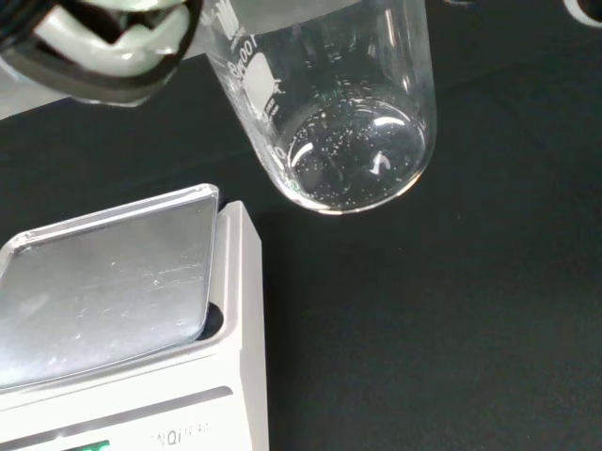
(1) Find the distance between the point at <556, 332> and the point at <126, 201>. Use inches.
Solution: Around 17.7 inches
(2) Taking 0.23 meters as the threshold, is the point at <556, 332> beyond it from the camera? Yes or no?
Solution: Yes
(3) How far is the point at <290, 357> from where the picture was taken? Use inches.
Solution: Around 16.1 inches
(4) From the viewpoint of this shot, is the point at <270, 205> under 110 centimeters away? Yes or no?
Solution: Yes
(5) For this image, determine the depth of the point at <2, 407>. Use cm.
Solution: Around 35.0 centimeters
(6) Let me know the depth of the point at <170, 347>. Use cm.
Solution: Around 34.7 centimeters
